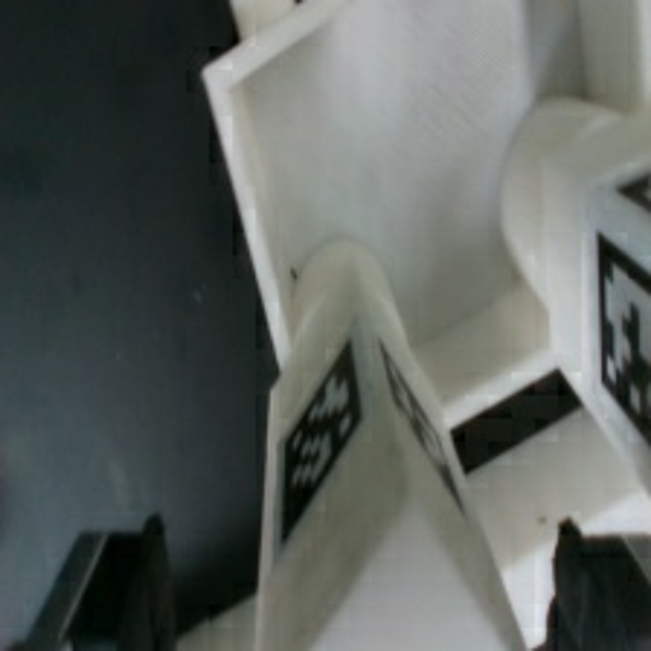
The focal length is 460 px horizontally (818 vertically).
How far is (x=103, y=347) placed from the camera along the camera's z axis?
0.474 ft

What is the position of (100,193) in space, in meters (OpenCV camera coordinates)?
(-0.067, -0.021, 0.135)

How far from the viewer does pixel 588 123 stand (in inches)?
4.69

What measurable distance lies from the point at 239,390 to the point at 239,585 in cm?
4.4

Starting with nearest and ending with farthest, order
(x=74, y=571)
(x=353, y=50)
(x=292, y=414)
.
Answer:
(x=74, y=571), (x=292, y=414), (x=353, y=50)

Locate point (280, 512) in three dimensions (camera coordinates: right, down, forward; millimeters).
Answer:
(-9, 20, 85)

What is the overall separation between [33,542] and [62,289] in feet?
0.178

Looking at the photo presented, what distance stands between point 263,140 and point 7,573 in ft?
0.406

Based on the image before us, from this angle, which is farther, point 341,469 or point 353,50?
point 353,50

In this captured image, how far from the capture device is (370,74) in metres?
0.133

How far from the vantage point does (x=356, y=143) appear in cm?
13.7

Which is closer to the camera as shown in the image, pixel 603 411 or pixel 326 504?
pixel 326 504

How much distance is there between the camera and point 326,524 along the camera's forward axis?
7.1 cm

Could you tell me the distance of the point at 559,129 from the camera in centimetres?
12.4

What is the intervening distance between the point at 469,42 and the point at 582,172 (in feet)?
0.142

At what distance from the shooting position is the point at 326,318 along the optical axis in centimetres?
11.1

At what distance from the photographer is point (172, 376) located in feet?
0.486

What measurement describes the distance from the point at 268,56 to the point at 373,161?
0.140ft

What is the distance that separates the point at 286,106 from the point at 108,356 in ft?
0.235

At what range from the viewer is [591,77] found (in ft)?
0.442

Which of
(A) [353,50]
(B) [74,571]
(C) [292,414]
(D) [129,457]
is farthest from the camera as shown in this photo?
(D) [129,457]

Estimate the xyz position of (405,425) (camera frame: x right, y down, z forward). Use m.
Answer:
(0.012, 0.010, 0.075)

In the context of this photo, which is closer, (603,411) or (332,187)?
(603,411)
